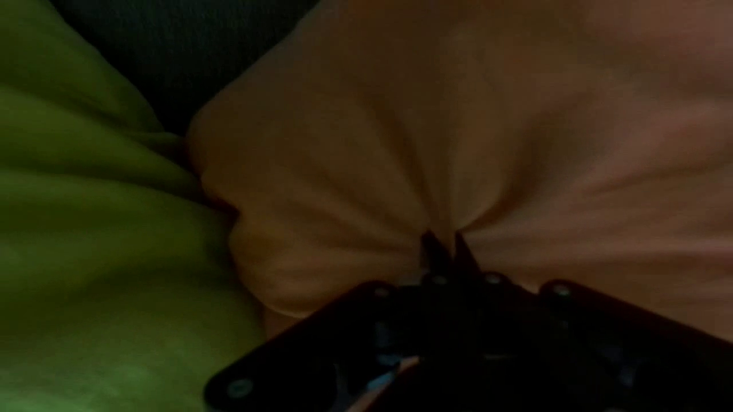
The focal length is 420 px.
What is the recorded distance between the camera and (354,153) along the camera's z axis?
0.169 m

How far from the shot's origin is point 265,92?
6.98 inches

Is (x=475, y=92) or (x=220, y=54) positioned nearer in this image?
(x=475, y=92)

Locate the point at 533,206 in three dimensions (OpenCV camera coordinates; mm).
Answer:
(65, -1, 166)

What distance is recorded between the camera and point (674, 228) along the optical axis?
16.6 cm

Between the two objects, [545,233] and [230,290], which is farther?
[230,290]

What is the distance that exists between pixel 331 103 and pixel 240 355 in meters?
0.116

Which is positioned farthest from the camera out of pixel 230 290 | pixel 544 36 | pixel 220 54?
pixel 220 54

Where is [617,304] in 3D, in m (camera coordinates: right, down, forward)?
(0.067, 0.026, 0.114)

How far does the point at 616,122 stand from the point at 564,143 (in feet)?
0.062

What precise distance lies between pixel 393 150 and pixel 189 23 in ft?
0.617

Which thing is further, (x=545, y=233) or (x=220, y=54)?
(x=220, y=54)

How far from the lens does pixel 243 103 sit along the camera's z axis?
0.603 ft

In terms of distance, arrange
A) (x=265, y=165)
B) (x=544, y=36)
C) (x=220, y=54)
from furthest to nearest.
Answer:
(x=220, y=54)
(x=265, y=165)
(x=544, y=36)

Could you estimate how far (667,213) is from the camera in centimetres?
16.5

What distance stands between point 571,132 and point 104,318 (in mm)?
193

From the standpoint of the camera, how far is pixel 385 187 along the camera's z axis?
170 mm

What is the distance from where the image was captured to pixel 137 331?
167 millimetres

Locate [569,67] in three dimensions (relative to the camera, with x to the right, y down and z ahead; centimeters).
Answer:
(7.3, -5.1, 15.3)

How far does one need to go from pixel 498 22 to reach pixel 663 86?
0.064 metres

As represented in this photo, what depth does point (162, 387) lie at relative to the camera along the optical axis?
6.34 inches

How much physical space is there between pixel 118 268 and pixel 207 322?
0.043 meters

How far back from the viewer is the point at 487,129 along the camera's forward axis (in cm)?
16.1
